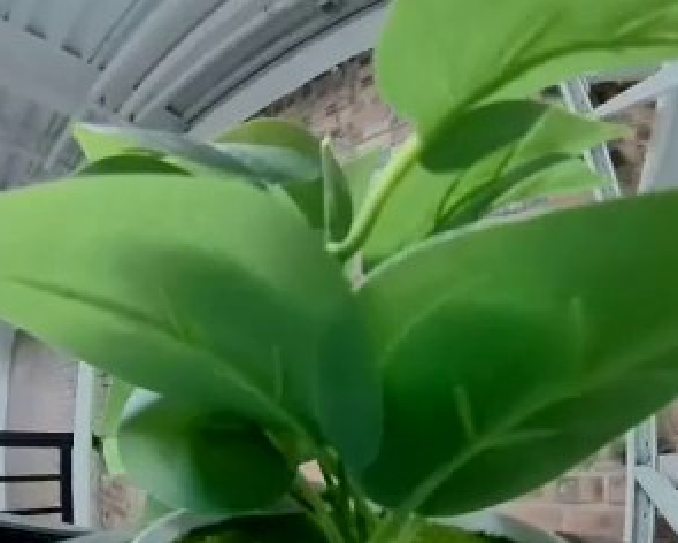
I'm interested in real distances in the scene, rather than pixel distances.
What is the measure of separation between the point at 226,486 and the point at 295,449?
0.020 metres

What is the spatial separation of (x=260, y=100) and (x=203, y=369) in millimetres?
1731

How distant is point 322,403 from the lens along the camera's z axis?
6.5 cm

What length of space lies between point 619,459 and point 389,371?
0.666 meters

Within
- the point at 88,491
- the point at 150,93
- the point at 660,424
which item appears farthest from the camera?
the point at 150,93

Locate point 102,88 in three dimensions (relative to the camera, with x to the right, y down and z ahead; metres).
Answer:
(-1.217, -1.006, 1.630)

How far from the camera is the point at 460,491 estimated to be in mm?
64

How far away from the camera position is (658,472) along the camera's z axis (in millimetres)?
312

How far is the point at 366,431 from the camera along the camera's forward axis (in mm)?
66

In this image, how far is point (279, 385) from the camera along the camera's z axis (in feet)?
0.212

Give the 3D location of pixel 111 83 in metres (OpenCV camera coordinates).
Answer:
(-1.203, -1.056, 1.688)

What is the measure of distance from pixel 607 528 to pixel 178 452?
71.1 centimetres

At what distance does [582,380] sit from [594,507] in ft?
2.165

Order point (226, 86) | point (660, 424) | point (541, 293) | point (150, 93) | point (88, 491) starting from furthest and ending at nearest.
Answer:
1. point (226, 86)
2. point (150, 93)
3. point (88, 491)
4. point (660, 424)
5. point (541, 293)

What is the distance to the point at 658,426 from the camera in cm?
41.5

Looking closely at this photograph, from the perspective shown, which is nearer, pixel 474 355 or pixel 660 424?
pixel 474 355

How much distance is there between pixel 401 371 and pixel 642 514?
0.632 metres

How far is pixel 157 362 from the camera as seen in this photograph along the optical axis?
2.52 inches

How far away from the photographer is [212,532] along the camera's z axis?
7.3 cm

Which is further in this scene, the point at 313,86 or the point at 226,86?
the point at 226,86

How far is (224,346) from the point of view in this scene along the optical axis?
0.063 m

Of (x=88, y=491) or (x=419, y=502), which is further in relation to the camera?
(x=88, y=491)

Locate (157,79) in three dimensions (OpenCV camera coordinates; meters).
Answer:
(-0.874, -0.967, 1.593)
